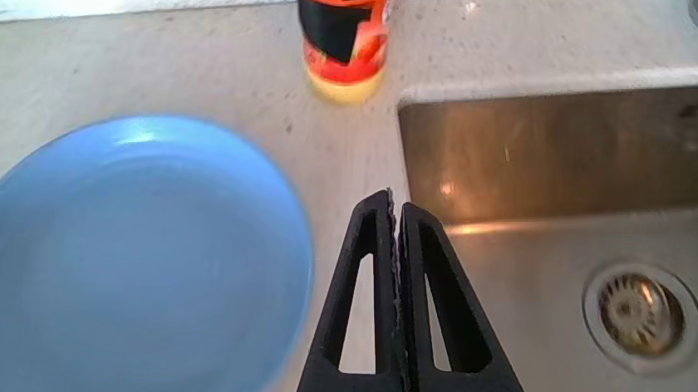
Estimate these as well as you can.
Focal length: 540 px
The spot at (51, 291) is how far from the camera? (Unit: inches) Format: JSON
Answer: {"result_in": 11.7}
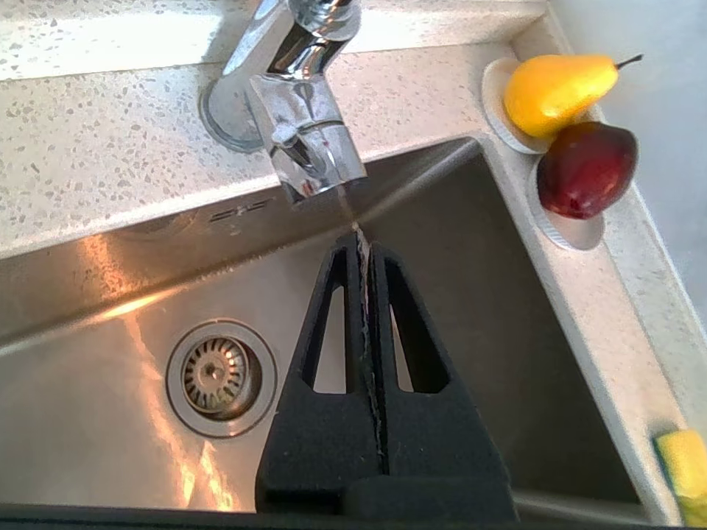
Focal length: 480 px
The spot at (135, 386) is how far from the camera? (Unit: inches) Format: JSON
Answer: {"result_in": 17.5}
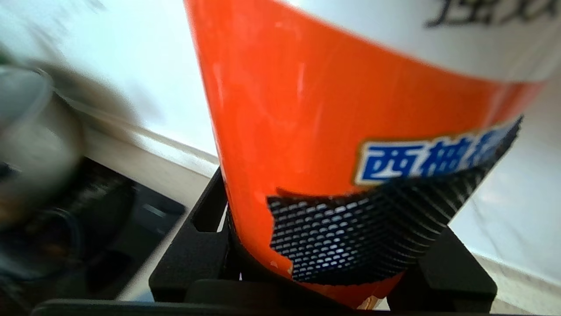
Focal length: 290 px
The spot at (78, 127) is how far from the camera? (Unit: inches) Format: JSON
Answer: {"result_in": 17.9}
